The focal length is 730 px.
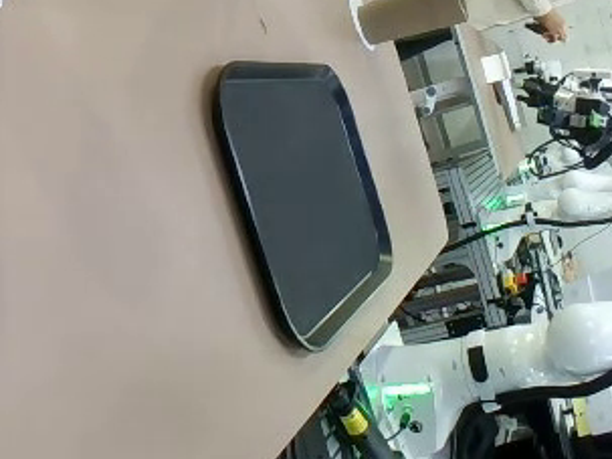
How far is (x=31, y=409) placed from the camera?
335mm

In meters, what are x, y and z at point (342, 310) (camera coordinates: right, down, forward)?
(0.037, 0.083, 0.753)

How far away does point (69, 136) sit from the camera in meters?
0.42

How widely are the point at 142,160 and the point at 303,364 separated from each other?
0.798ft

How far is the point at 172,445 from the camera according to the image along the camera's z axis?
43.1cm

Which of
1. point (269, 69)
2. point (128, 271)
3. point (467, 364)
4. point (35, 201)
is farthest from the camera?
point (467, 364)

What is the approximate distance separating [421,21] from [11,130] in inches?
34.77

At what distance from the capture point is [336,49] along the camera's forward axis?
1012 mm

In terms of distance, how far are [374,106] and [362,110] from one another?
0.07 m

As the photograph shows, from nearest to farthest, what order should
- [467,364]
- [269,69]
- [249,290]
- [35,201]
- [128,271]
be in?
1. [35,201]
2. [128,271]
3. [249,290]
4. [269,69]
5. [467,364]

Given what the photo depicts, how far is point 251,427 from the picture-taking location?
0.52 m

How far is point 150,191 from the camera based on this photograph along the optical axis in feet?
1.62

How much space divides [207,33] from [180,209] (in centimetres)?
20.4

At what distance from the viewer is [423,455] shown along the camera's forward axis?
1.09m

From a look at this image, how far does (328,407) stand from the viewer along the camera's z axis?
0.93m

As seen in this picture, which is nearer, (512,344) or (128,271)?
(128,271)

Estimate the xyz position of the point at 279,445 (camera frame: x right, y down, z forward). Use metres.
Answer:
(-0.022, 0.166, 0.550)

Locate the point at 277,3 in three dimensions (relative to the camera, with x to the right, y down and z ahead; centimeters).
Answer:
(-3.7, -26.8, 84.4)

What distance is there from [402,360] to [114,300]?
28.76 inches

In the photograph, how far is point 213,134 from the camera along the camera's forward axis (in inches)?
23.56

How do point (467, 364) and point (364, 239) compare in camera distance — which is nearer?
point (364, 239)

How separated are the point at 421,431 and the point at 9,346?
2.737 ft

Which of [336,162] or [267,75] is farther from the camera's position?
[336,162]
